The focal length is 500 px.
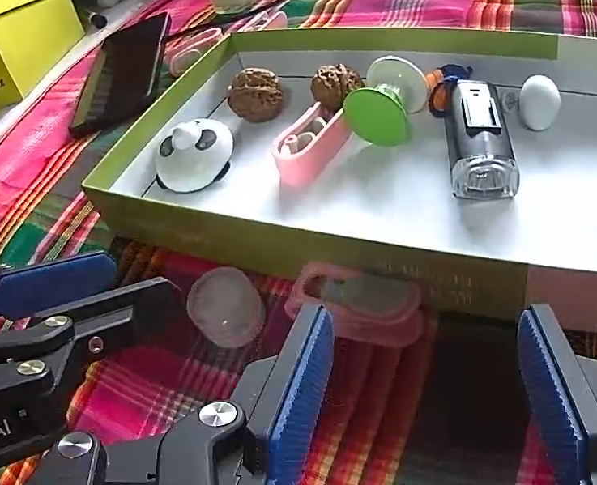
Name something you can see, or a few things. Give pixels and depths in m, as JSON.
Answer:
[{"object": "pink case", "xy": [356, 298], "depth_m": 0.161}, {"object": "translucent round cap", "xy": [224, 306], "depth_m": 0.184}, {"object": "shallow green box", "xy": [336, 245], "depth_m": 0.164}]

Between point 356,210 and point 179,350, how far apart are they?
0.097m

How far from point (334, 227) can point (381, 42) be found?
11.6cm

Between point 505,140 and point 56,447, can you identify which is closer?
point 56,447

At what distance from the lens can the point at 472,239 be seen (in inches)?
7.36

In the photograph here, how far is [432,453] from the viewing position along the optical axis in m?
0.142

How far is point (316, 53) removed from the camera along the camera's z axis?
28.2 centimetres

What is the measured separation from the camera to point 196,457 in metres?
0.075

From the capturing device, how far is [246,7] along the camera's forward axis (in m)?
0.424

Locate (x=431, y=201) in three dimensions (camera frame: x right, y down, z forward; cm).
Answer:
(5.6, -1.7, 20.6)

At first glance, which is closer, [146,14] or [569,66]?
[569,66]

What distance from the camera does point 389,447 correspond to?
0.484ft

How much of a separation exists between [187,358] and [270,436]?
0.121 m

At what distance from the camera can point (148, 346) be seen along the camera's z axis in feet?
0.666

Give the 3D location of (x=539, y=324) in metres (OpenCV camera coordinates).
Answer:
(0.052, 0.019, 0.100)

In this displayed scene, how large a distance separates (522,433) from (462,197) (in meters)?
0.101

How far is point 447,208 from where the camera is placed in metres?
0.200

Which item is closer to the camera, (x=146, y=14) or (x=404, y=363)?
(x=404, y=363)
